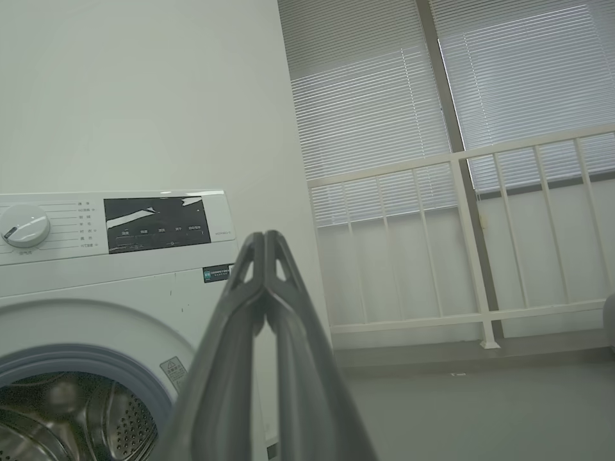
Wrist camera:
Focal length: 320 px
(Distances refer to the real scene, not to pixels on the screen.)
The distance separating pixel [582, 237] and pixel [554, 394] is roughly 73 cm.
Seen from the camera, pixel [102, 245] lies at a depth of 41 cm.
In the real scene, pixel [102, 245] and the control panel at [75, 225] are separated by 5 cm, point to point.
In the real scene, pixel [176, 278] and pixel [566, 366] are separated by 172 cm, point to point.
